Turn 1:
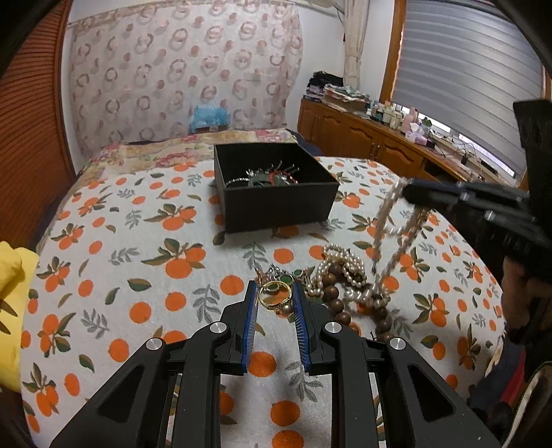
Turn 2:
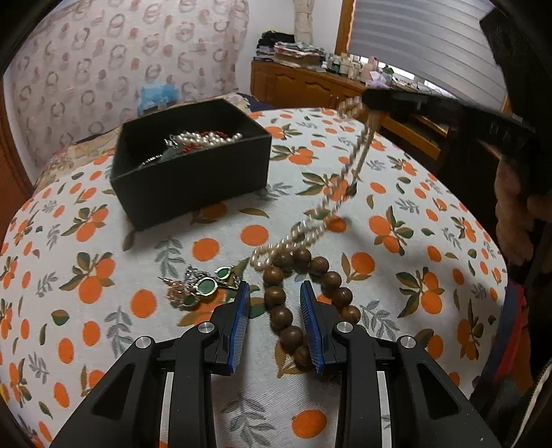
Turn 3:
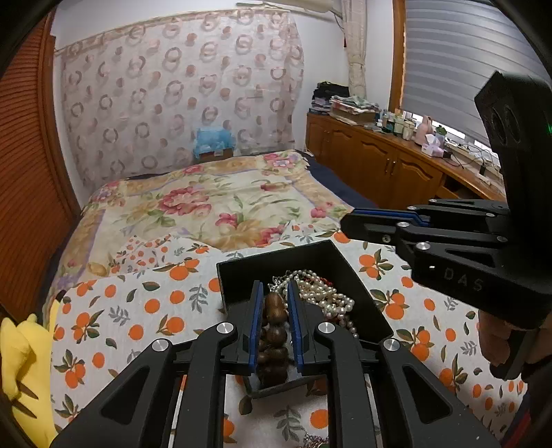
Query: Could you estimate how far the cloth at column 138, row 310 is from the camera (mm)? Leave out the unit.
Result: 207
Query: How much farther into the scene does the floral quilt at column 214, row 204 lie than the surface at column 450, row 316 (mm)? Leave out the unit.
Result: 715
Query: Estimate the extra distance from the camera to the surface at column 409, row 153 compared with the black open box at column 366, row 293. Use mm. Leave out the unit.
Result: 904
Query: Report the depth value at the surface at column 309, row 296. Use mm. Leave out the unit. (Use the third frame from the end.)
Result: 184
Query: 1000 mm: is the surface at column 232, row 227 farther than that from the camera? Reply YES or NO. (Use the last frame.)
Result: NO
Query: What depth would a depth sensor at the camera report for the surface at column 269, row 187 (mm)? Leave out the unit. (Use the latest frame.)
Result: 1047
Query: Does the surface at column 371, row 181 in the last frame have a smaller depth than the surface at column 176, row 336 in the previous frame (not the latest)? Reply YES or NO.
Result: NO
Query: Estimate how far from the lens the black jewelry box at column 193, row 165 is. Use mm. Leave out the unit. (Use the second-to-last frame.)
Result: 138
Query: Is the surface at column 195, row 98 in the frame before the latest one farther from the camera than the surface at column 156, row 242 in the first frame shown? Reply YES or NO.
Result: YES
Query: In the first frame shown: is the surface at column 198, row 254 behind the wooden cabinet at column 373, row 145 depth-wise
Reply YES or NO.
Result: NO
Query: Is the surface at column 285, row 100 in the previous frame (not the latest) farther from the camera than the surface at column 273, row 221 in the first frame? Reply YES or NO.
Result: YES
